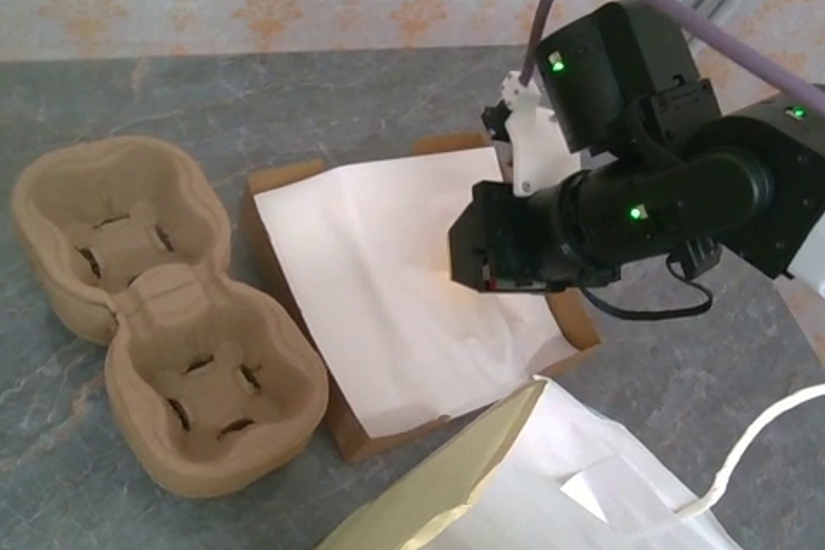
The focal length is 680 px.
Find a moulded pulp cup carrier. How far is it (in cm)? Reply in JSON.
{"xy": [163, 319], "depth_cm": 37.2}
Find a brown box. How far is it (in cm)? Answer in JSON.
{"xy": [286, 177], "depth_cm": 49.1}
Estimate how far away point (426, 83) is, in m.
0.655
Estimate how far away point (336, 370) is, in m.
0.458
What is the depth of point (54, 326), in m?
0.438
